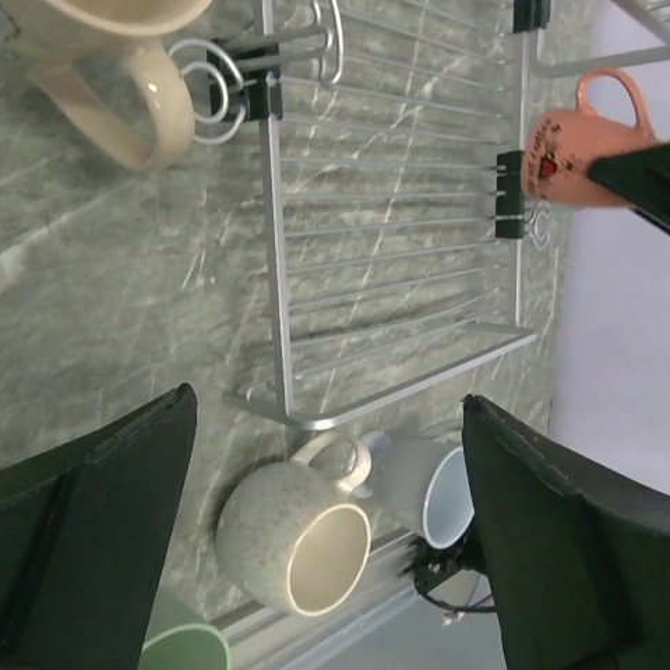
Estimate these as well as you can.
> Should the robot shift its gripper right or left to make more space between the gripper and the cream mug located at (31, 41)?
right
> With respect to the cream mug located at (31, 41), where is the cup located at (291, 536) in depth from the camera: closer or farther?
farther
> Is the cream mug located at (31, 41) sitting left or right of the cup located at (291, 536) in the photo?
left
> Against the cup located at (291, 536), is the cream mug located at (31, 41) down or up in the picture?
up
